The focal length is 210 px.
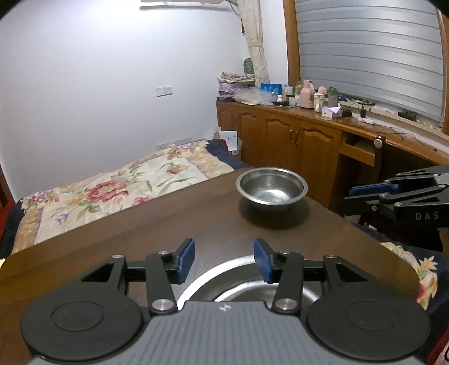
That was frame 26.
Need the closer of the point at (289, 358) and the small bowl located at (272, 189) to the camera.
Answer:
the point at (289, 358)
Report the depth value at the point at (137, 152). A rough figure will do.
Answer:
199 cm
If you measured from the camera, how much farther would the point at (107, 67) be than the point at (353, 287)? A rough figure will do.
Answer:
138 cm
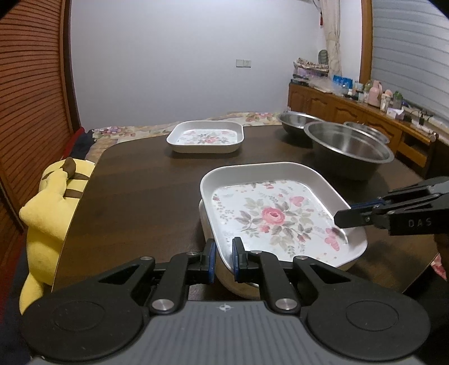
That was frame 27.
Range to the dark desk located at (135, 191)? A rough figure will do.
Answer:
28 cm
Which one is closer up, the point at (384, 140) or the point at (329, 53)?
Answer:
the point at (384, 140)
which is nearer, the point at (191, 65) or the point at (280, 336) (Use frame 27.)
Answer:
the point at (280, 336)
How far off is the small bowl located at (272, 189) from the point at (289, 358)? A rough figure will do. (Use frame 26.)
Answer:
39 cm
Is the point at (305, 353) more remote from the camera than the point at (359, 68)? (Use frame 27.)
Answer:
no
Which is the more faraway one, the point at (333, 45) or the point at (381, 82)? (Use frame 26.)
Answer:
the point at (333, 45)
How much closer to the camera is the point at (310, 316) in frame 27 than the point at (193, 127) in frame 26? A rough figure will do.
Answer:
218 cm
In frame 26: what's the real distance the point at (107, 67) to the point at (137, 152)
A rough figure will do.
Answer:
95 cm
